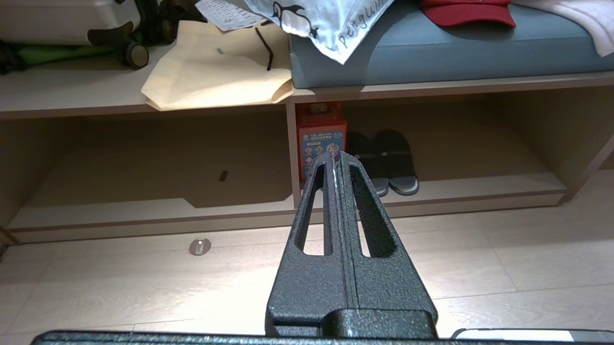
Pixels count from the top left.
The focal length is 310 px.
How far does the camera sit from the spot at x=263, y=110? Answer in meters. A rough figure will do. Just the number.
1.19
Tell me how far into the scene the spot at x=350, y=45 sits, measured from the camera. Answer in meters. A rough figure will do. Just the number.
0.54
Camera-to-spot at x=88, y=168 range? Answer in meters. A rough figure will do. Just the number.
1.02
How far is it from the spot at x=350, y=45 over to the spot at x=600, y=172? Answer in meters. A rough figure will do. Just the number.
1.06
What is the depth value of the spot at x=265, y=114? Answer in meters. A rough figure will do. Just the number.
1.19
